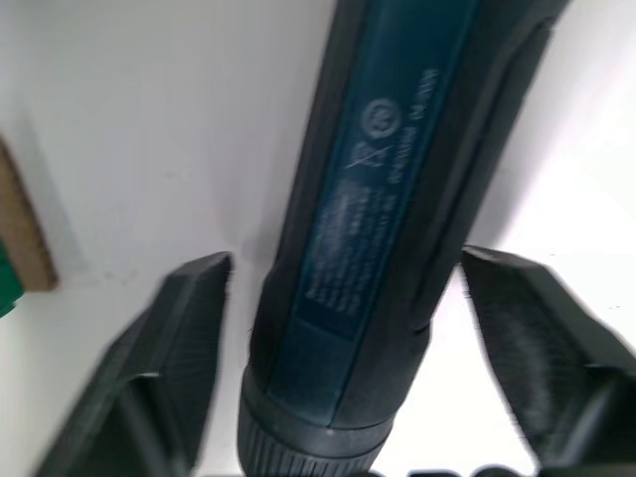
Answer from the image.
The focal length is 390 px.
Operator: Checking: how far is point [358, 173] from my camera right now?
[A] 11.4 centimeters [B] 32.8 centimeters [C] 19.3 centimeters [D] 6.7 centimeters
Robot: D
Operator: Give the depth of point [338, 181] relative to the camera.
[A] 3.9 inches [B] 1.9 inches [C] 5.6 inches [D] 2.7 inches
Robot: D
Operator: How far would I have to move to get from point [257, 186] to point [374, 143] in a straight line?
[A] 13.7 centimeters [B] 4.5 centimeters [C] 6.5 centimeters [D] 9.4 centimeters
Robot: B
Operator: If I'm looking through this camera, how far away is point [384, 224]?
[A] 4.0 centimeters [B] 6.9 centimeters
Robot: B
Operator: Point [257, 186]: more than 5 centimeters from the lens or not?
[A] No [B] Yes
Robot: B
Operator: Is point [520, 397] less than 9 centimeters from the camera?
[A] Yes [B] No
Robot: A
